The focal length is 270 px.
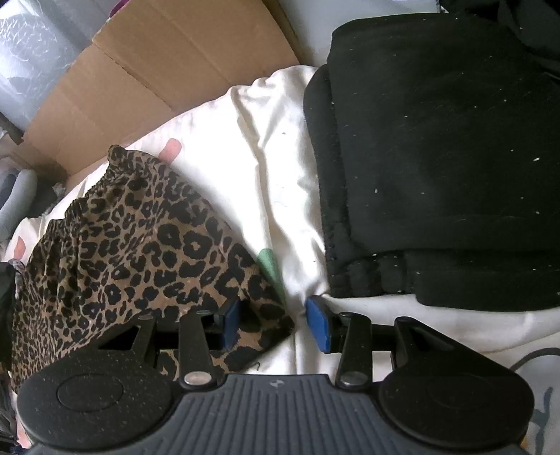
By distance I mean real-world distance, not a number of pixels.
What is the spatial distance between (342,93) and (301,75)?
0.10 metres

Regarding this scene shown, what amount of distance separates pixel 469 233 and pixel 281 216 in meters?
0.13

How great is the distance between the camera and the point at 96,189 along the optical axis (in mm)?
322

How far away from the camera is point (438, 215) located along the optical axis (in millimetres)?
127

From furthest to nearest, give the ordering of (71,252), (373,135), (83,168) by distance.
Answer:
(83,168), (71,252), (373,135)

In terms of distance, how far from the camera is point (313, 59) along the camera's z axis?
27.9cm

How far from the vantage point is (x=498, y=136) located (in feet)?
0.41

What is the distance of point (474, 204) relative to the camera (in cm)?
11.9

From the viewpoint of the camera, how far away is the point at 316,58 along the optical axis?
0.28 m

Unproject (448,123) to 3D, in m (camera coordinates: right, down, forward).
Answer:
(0.112, -0.072, 0.143)

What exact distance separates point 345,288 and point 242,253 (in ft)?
0.25

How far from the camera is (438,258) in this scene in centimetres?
12.0

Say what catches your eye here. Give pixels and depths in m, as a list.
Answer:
- white sheet (277, 167): 0.221 m

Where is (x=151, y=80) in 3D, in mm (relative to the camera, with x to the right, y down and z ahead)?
(-185, -214, 310)

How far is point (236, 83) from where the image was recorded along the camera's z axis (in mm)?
314

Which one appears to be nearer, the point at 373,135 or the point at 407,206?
the point at 407,206

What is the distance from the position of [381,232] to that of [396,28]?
0.730 ft

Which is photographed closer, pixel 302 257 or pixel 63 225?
pixel 302 257
